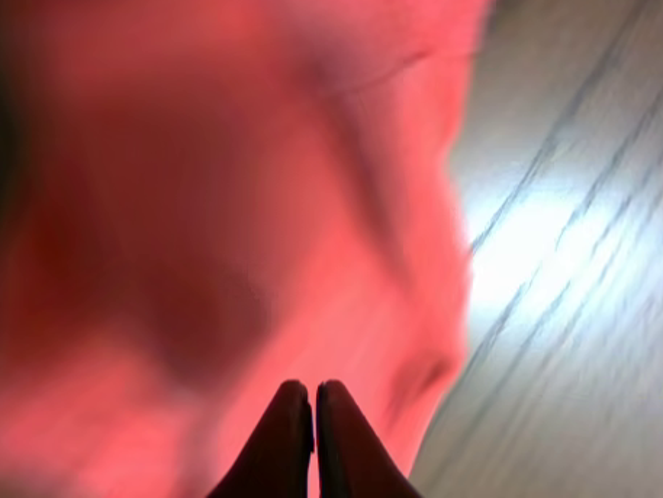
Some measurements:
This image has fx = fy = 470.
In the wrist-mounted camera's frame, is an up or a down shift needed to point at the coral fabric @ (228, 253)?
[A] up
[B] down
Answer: [A]
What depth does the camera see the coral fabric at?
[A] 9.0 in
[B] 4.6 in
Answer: [B]
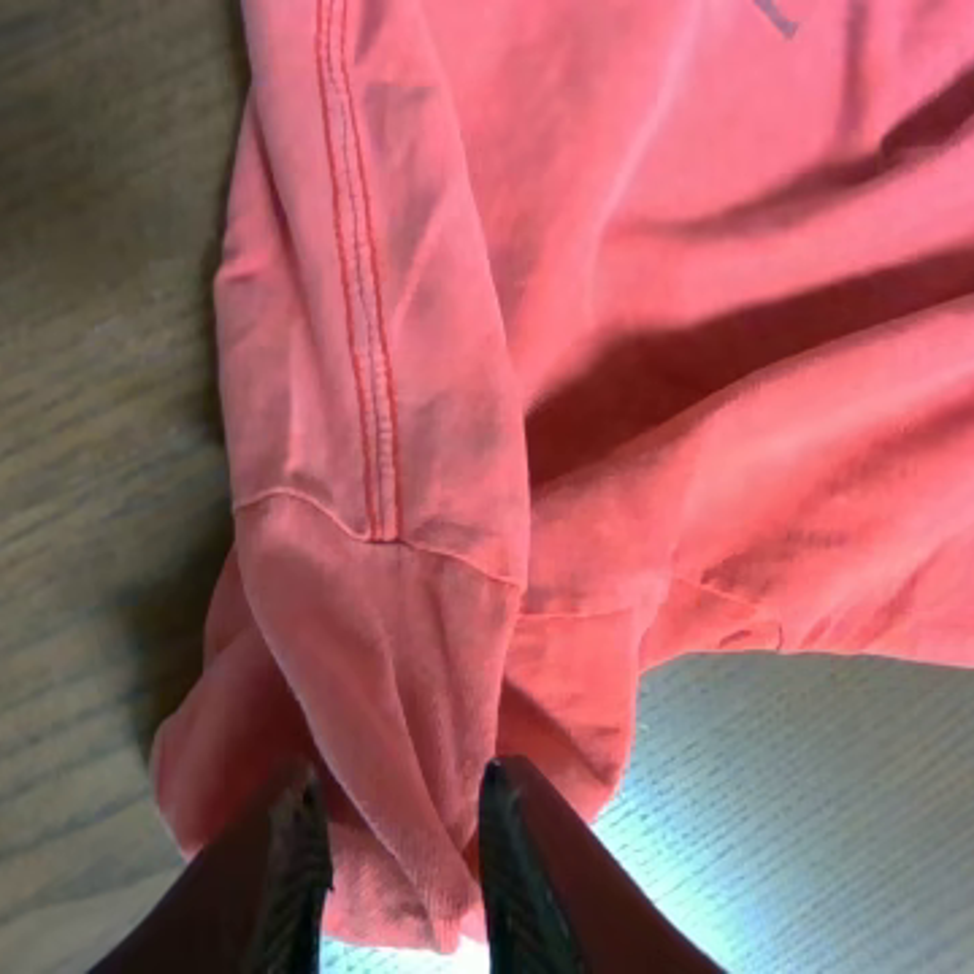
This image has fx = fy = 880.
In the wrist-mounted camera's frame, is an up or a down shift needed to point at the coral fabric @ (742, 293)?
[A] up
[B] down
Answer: [A]
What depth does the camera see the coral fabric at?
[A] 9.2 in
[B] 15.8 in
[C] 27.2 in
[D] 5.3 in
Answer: [A]
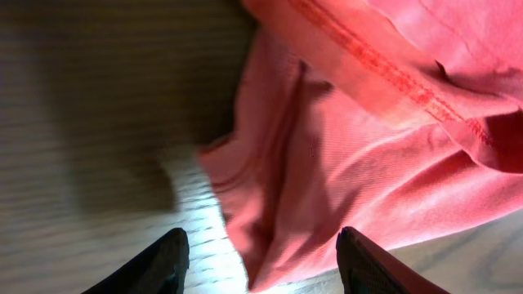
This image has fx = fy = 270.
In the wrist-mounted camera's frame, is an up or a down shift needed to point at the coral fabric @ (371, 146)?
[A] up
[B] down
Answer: [A]
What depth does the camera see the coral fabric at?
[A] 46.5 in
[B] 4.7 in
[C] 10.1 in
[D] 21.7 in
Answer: [B]
